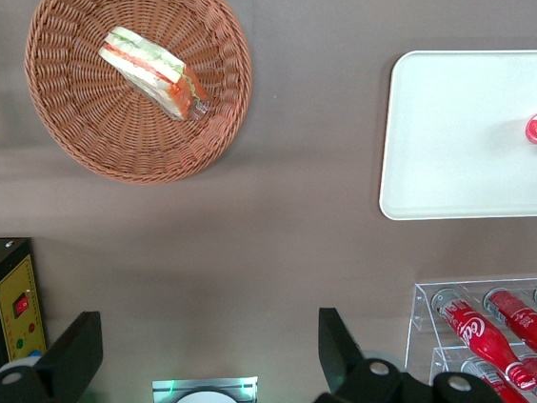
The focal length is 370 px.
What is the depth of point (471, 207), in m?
0.613
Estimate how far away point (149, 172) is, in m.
0.533
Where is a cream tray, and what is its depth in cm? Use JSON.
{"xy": [452, 136], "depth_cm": 57.8}
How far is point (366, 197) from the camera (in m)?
0.605
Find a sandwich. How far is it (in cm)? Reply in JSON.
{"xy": [151, 70], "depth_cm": 43.4}
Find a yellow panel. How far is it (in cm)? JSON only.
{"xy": [21, 312], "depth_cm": 56.5}
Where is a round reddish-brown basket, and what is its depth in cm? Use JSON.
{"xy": [99, 136], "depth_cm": 54.8}
